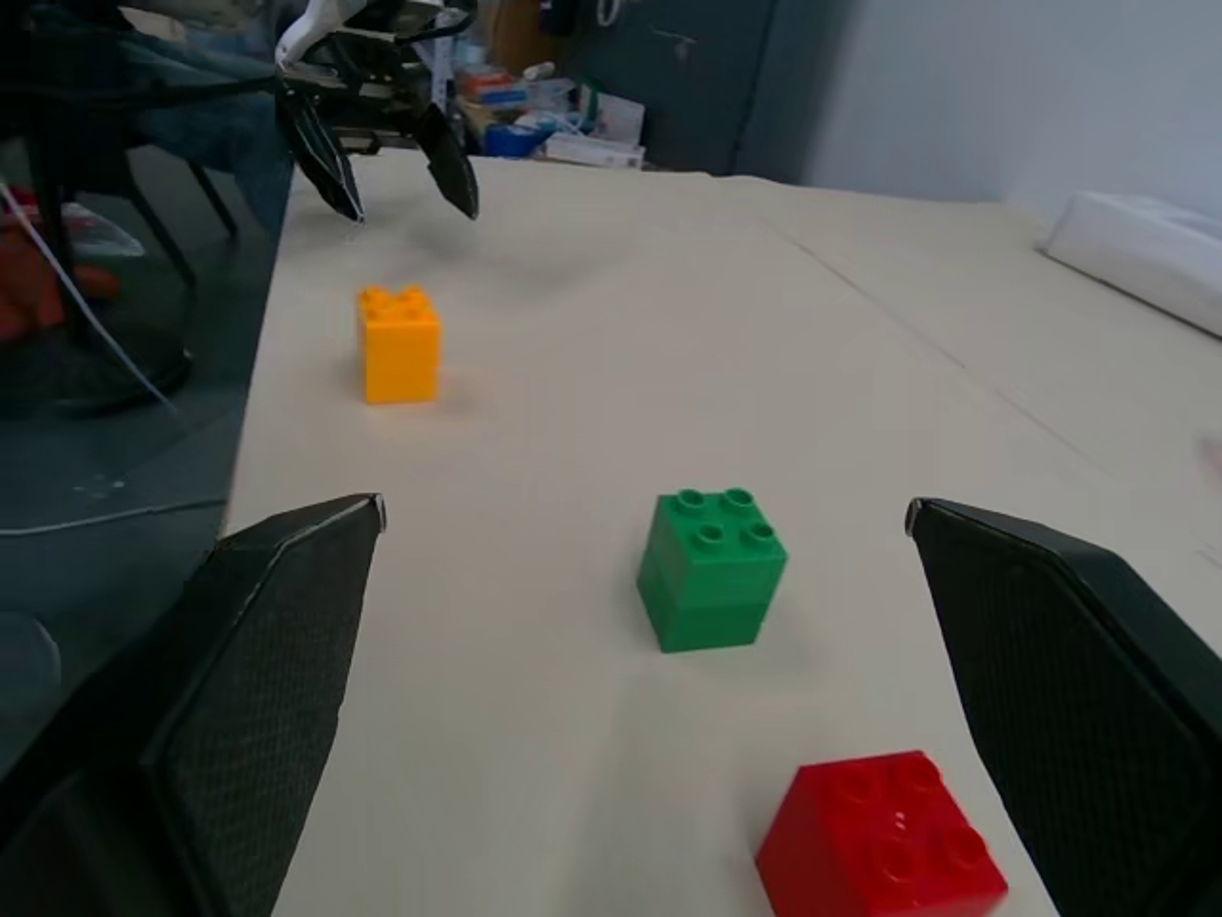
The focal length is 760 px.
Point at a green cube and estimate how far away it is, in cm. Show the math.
Pixel: (715, 558)
Edges: (712, 493), (712, 646)
Size in pixels = 646 - 493 = 153 px
Real size ~ 4.5 cm
Distance from the camera = focal length * real size / size in pixels = 760 * 4.5 / 153 = 22.4 cm
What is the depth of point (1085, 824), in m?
0.066
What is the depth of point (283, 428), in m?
0.290
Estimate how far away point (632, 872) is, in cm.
16.7
